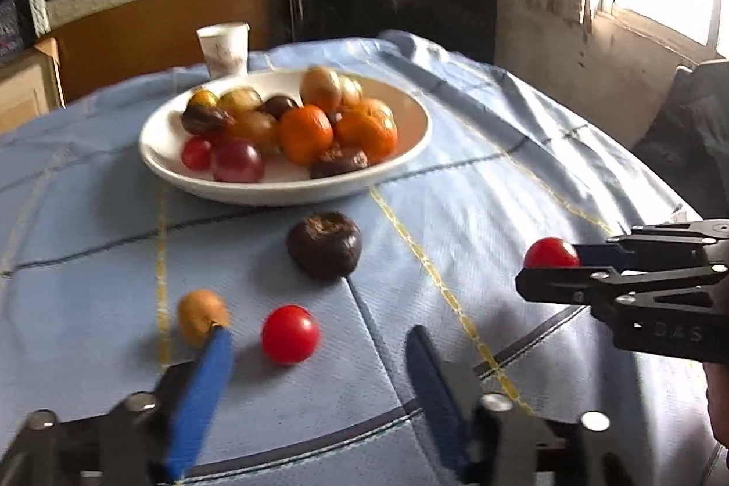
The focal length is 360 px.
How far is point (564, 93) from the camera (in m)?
1.201
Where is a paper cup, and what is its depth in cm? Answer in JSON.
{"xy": [223, 43], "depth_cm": 41.6}
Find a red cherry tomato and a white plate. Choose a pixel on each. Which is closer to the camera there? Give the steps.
Red cherry tomato: at (291, 332), depth ≈ 15.5 cm
White plate: at (165, 122), depth ≈ 31.3 cm
Depths: 15.5 < 31.3
Answer: red cherry tomato
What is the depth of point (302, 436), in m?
0.141
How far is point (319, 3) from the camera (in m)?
1.071
